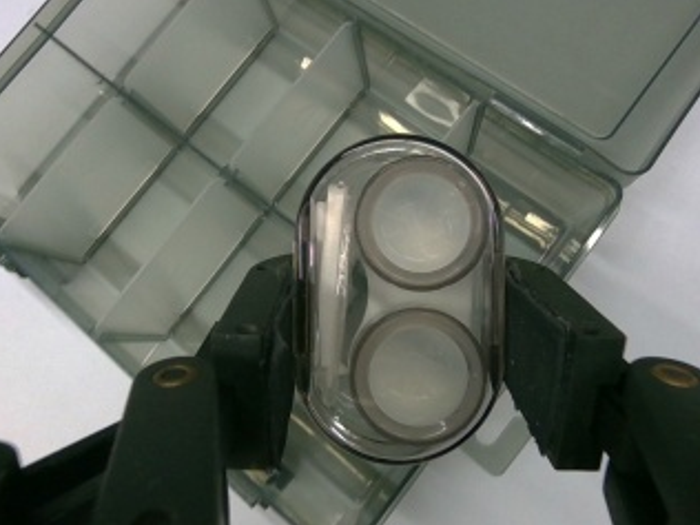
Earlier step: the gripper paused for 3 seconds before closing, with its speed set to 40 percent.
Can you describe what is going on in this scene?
A black gripper is holding a small clear case with rounded ends that contains two round, frosted pieces and some thin white sticks. Behind it, an open see-through box with many divided compartments rests on a white surface.
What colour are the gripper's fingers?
Black
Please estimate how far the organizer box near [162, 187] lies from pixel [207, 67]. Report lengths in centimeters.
5.1 cm
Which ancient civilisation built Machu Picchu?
The Inca
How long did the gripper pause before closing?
3 seconds
